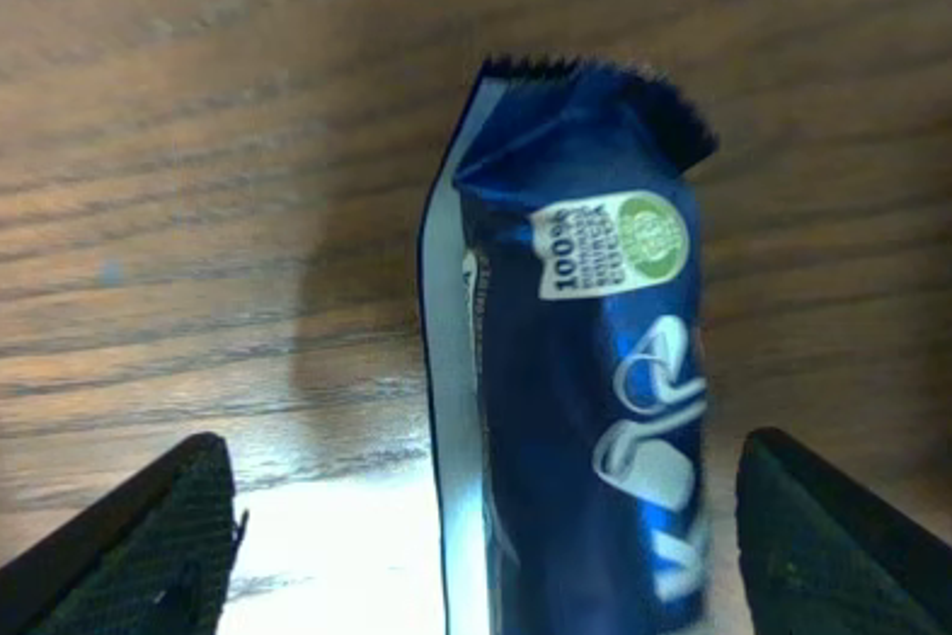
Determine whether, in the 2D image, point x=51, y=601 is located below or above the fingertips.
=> Below.
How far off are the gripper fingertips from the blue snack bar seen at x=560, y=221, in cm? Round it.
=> 4 centimeters.
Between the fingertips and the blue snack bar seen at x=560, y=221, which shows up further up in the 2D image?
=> The blue snack bar seen at x=560, y=221.
